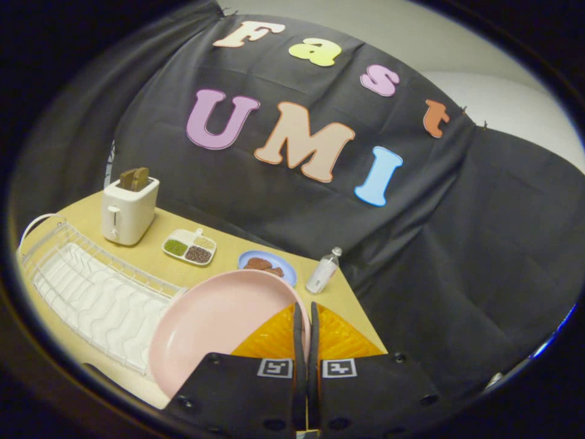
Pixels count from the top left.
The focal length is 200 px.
[request] Could you check which is nearer to the camera, point x=469, y=172 or point x=198, y=99?
[reply] point x=198, y=99
[request] Estimate the camera's range to the small bottle at x=323, y=271. [cm] Just the number.
[reply] 61.2
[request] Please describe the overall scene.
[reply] A gripper with two dark fingers and orange parts reaches over a tabletop holding a toaster, a wire rack, a large pink dish, a divided dish of small foods, a blue plate and a clear bottle. Behind the table hangs a black cloth with colourful letters spelling "Fast UMI". A pale wall is visible above the cloth.
[request] I'd like to know which is nearer the camera: the blue plate at x=267, y=265 or the wooden table at x=159, y=268.
[reply] wooden table
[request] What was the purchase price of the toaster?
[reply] The photo cannot show that.
[request] what is distance of point x=449, y=332 to the camera
[cm] Just the number.
[reply] 58.3
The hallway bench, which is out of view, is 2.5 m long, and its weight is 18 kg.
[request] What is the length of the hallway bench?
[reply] The hallway bench is 2.5 m long.
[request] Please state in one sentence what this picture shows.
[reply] The picture shows a wide-angle view from a gripper over a light-coloured table set with kitchen items, in front of a black cloth bearing large colourful letters.
